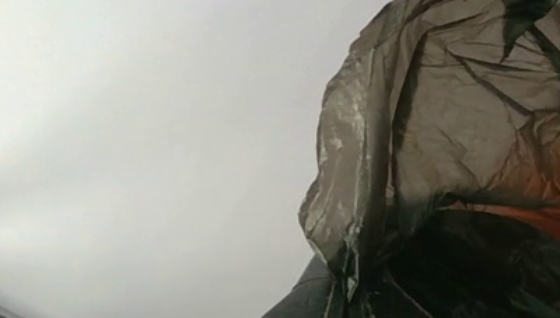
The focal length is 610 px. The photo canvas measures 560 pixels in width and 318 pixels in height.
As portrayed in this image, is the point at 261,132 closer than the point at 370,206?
No

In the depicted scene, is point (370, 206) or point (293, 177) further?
point (293, 177)

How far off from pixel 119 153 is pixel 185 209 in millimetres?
109

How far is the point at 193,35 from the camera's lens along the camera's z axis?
727 mm

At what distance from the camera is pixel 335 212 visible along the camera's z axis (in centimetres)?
11.8

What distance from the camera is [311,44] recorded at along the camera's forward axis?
2.318ft

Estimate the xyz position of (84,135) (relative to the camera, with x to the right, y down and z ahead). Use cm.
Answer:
(-24.2, -2.9, 79.6)

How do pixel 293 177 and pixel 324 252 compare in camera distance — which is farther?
pixel 293 177

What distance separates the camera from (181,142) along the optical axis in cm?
77.8

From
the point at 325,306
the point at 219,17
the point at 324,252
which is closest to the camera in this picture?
the point at 325,306

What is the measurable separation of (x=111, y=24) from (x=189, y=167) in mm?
193

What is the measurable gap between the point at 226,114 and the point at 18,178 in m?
0.30

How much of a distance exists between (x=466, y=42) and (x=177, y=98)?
0.64m

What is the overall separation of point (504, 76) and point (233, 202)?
66.2 cm

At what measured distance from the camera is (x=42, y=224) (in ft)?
2.80

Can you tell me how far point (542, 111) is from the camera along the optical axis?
0.15m

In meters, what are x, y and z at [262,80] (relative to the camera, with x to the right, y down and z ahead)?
(-0.018, -0.093, 0.732)

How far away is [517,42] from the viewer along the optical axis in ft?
0.47

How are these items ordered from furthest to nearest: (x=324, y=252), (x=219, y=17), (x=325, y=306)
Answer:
(x=219, y=17), (x=324, y=252), (x=325, y=306)

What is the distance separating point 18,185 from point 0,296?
0.18 metres

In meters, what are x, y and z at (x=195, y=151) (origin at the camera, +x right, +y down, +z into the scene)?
(-0.103, -0.008, 0.779)

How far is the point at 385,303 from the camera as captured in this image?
0.10 m

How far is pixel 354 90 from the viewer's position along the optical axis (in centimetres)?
12.5
